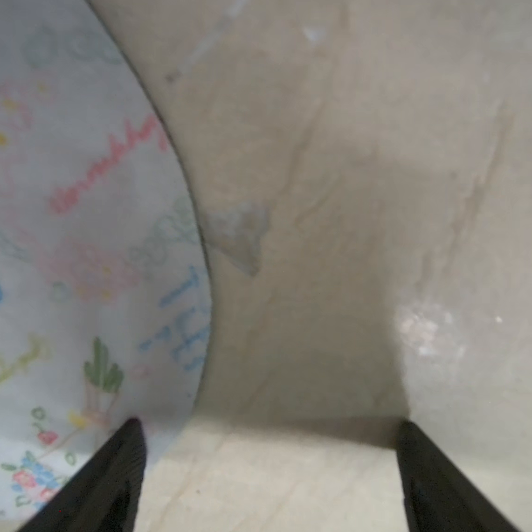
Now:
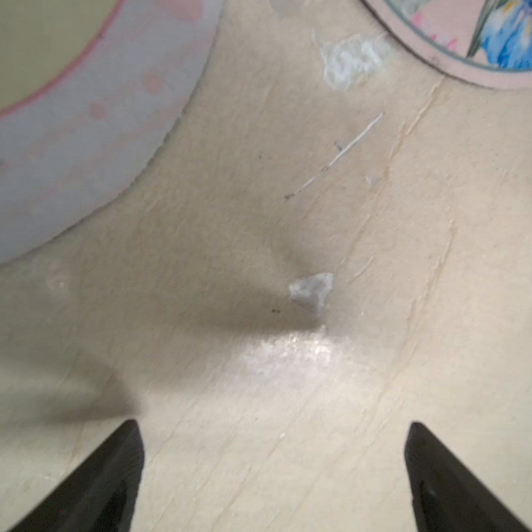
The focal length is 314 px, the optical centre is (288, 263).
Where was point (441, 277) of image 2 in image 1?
[493, 197]
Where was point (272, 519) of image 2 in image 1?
[241, 523]
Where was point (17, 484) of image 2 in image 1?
out of view
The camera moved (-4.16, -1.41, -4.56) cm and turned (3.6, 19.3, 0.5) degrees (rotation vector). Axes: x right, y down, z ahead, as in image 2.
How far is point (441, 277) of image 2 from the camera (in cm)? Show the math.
Match in image 1: (493, 197)
Lens distortion: small
With the camera's turn undone = (493, 197) rotated by (-3.6, -19.3, -0.5) degrees = (364, 224)
Disparity in x = 364 - 441 = -77 px
Pixels from centre = 364 - 288 = 76 px
Depth = (focal length * move right - pixels from centre * move ahead) / disparity = (314 * (-4.16) - 76 * (-4.56)) / (-77) = (-1306.24 - (-346.56)) / (-77) = -959.68 / (-77) = 12.5 cm
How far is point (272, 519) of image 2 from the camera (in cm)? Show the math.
Match in image 1: (241, 523)
Lens distortion: small, but non-square pixels can throw off triangulation
Depth ≈ 13.6 cm
